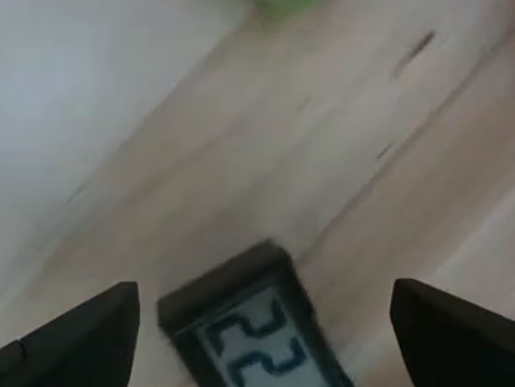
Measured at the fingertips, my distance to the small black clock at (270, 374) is 2.2 centimetres.
